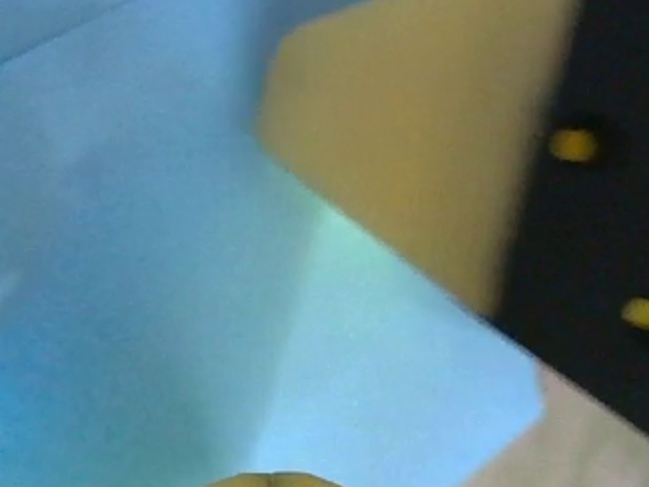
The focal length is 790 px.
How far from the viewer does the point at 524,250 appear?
73 millimetres

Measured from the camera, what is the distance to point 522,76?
0.072 meters

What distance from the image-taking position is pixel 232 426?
0.356 feet

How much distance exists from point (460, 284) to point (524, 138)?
0.015 m

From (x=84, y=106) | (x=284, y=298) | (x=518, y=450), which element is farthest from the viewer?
(x=518, y=450)

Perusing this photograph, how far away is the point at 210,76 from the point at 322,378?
4.8cm

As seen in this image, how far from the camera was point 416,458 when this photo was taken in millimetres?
136

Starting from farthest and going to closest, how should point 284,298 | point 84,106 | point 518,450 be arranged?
1. point 518,450
2. point 284,298
3. point 84,106

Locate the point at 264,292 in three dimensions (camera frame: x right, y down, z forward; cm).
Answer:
(-0.8, 0.7, 10.7)

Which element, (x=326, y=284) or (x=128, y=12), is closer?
(x=128, y=12)

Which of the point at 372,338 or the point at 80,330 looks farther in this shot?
the point at 372,338

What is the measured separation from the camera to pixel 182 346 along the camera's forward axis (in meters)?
0.100

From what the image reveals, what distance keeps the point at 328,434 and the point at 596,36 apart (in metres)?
0.073

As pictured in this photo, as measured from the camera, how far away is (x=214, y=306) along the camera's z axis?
102 mm

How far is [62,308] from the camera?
89 mm

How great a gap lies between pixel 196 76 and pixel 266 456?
5.5 cm

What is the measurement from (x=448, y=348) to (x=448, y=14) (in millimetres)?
72

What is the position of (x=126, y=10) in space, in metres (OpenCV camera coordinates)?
(-0.022, -0.026, 0.086)

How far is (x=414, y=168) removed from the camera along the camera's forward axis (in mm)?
78

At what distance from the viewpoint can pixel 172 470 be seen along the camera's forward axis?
10.4 cm

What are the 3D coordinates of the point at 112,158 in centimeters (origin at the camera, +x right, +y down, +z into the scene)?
(-2.4, -1.0, 8.9)
